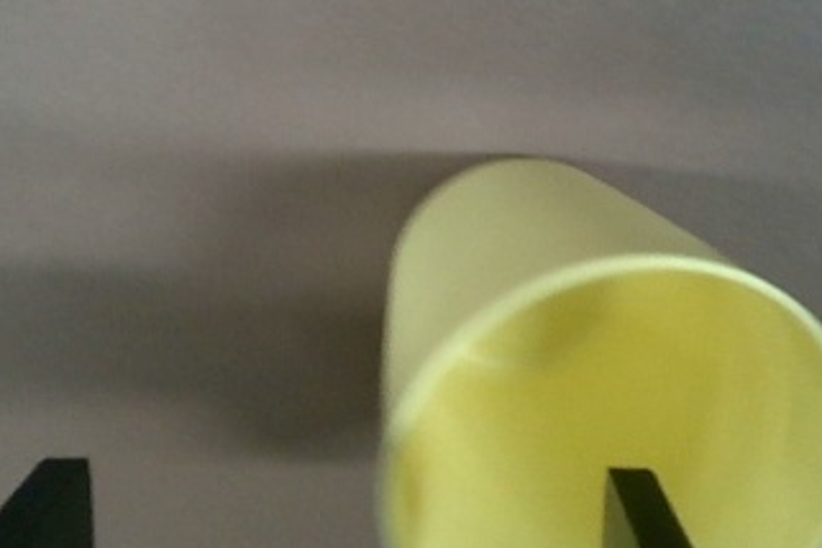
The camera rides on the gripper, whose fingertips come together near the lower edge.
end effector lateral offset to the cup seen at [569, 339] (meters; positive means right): 0.047
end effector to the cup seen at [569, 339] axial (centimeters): 6.9
